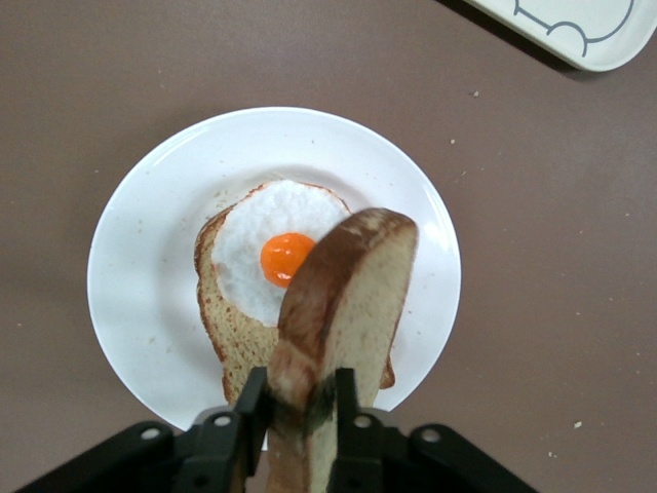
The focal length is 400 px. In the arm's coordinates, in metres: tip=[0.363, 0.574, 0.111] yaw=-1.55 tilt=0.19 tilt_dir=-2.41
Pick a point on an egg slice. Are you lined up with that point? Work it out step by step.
Egg slice: at (268, 282)
Spot straight below the gripper: (304, 392)
Offset right in the image ≈ -0.015 m
Offset up in the image ≈ 0.018 m
Image right, in the arm's axes = (cos(yaw), sin(yaw)) = (cos(-1.55), sin(-1.55)) = (0.021, -1.000)
Image up, in the arm's axes = (-sin(yaw), cos(yaw)) = (1.000, 0.021)
Move = offset right * image right + offset up * image up = -0.015 * (0.021, -1.000) + 0.018 * (1.000, 0.021) = (0.018, 0.015) m
Goal = tip + move = (0.363, 0.574) + (0.018, 0.015) = (0.381, 0.589) m
Length of the move = sqrt(0.018^2 + 0.015^2) = 0.023 m
Lined up (within 0.02 m)? 0.023 >= 0.02, so no
